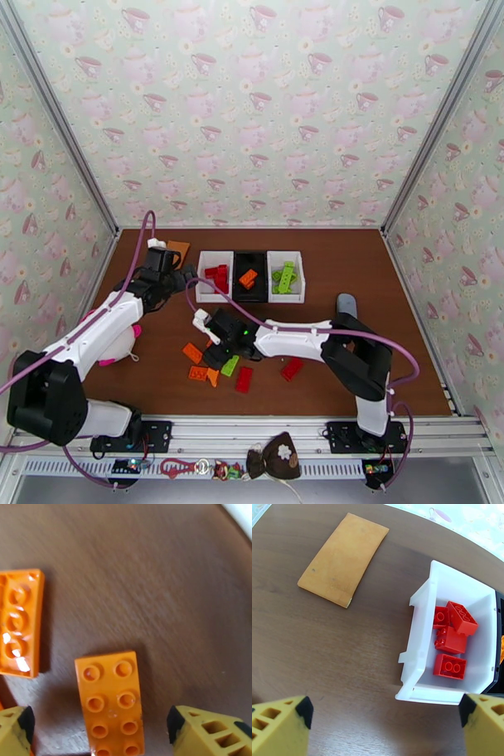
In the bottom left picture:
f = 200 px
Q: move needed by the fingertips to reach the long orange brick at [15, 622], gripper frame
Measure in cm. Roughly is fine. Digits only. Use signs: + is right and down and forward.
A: -6, -3, 4
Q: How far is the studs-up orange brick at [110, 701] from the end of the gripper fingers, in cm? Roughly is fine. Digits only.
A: 1
